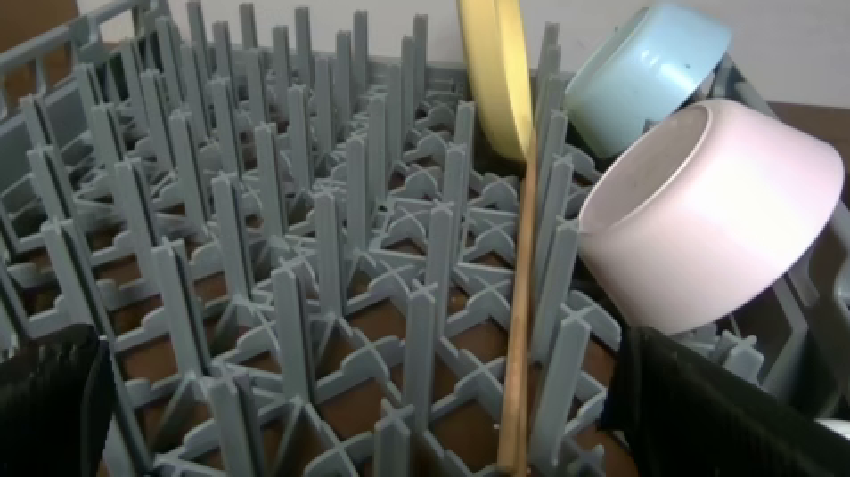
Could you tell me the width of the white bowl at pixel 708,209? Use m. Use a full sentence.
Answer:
The white bowl at pixel 708,209 measures 0.102 m across.
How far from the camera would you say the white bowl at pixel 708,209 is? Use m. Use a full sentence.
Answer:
The distance between the lens and the white bowl at pixel 708,209 is 0.224 m.
